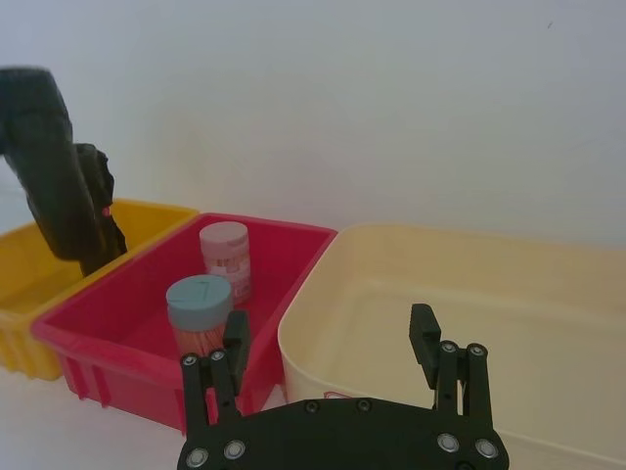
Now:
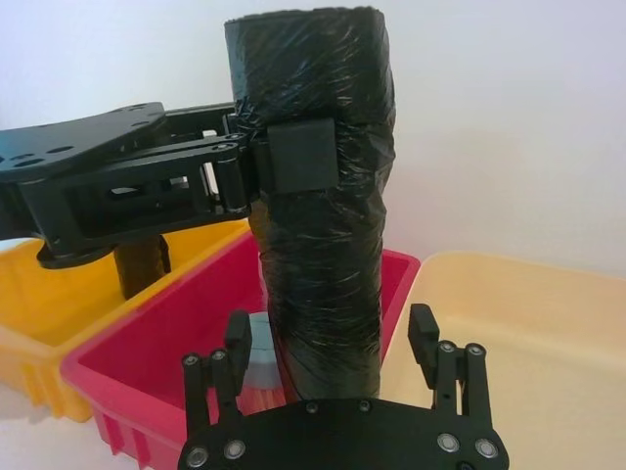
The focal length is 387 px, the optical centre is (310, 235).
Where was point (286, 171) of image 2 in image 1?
moved
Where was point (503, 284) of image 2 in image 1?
[409, 247]
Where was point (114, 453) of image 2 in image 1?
[81, 399]
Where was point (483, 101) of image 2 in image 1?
[384, 95]
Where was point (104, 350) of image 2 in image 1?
[67, 314]
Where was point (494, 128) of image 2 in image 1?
[395, 118]
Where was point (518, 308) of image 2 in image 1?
[424, 267]
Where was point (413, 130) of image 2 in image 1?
[331, 123]
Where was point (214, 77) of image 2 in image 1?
[157, 83]
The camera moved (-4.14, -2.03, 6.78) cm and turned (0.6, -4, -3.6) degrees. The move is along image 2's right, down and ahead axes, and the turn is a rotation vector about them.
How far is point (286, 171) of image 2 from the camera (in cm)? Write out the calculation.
Match in image 1: it moved, so can't triangulate
Depth by eye ≈ 10.4 cm
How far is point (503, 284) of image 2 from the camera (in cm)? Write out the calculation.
Match in image 1: (409, 247)
Lens distortion: small
With the camera's turn undone = (409, 247) rotated by (-0.6, 4, 3.6) degrees = (437, 259)
Disparity in x = 437 - 503 = -66 px
Pixels from centre = 437 - 310 = 127 px
Depth = (focal length · move right - pixels from centre · move ahead) / disparity = (387 · (-4.14) - 127 · 6.78) / (-66) = (-1602.18 - 861.06) / (-66) = -2463.24 / (-66) = 37.3 cm
